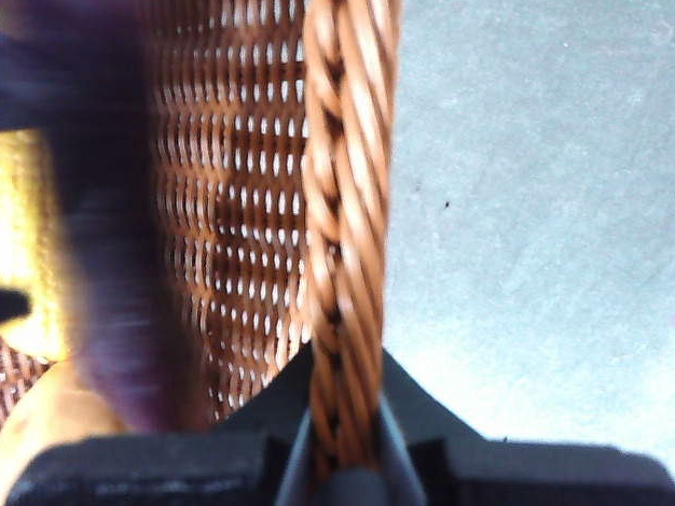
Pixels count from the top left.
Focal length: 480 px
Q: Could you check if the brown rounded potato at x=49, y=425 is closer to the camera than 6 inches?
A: Nope.
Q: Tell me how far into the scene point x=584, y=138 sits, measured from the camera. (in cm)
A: Roughly 30.5 centimetres.
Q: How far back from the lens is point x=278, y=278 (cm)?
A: Roughly 18.2 centimetres.
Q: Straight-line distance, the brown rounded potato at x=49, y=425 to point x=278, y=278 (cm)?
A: Roughly 10.4 centimetres.
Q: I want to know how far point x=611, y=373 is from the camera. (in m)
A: Roughly 0.309 metres.
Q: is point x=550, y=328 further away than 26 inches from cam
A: Nope.
